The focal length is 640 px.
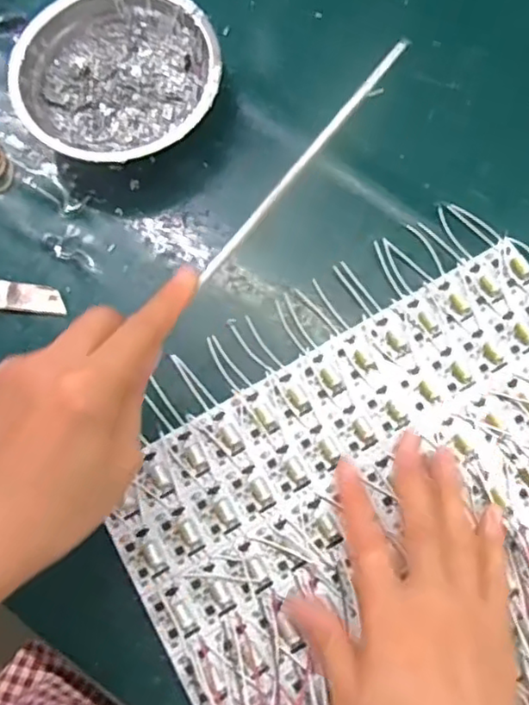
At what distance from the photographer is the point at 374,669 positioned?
29.5 cm

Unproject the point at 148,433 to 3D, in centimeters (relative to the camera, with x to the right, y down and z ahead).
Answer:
(-6.7, 4.6, 37.2)

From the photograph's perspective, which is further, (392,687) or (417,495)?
(417,495)

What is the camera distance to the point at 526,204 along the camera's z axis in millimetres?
395

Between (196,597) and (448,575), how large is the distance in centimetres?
13.4

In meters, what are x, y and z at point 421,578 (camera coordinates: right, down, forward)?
(0.077, 0.110, 0.313)

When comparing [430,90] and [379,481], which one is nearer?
[379,481]

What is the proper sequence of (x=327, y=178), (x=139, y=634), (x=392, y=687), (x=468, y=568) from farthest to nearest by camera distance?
(x=327, y=178) > (x=139, y=634) > (x=468, y=568) > (x=392, y=687)

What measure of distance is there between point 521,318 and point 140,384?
22.8 cm

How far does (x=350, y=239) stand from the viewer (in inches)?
15.52

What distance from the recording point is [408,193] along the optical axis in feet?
1.307

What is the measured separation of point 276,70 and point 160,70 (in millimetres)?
77

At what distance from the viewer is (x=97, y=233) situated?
15.94 inches

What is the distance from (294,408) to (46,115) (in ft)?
0.790

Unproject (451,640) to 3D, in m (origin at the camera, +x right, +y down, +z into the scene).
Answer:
(0.087, 0.133, 0.297)

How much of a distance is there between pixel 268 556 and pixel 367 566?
0.060 meters

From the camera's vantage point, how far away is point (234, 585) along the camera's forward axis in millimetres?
351

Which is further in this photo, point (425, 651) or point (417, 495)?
point (417, 495)

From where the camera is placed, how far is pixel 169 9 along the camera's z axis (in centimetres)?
40.8

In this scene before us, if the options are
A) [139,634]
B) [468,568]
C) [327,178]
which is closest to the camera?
[468,568]

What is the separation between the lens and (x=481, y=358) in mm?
373

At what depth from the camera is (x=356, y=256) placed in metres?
0.391

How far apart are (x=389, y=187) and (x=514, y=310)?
0.356 ft
